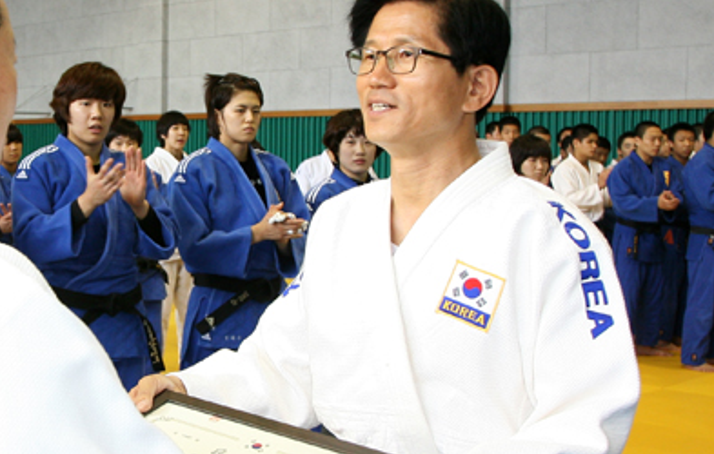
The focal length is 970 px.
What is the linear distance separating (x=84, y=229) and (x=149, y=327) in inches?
20.0

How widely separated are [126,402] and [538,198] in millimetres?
1013

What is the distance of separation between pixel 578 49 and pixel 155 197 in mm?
7311

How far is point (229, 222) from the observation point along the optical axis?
4.64 metres

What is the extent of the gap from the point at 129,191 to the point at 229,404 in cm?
225

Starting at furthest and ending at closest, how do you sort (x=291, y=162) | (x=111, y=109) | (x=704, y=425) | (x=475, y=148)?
(x=291, y=162), (x=704, y=425), (x=111, y=109), (x=475, y=148)

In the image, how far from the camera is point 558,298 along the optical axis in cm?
160

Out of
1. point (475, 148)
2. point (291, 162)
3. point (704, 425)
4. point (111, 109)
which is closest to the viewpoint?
point (475, 148)

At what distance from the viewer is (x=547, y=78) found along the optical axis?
36.3 ft

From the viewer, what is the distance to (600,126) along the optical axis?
10760 millimetres

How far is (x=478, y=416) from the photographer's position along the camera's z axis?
1638 millimetres

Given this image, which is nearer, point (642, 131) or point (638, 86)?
point (642, 131)

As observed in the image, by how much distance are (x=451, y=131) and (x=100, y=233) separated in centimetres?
255

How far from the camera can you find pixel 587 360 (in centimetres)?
156

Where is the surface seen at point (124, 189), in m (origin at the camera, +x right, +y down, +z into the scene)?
(-0.96, -0.15, 3.96)

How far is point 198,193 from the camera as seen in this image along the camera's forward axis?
15.1ft

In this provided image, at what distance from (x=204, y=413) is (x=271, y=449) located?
179mm

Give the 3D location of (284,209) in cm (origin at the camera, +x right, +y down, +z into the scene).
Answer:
(-37, -9, 490)

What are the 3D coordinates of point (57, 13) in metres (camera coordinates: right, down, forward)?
(-4.83, -3.43, 15.48)

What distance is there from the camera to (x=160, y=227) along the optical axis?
4.20 m

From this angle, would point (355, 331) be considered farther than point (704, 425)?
No

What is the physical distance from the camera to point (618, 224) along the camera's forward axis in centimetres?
879

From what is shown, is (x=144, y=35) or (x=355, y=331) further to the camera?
(x=144, y=35)
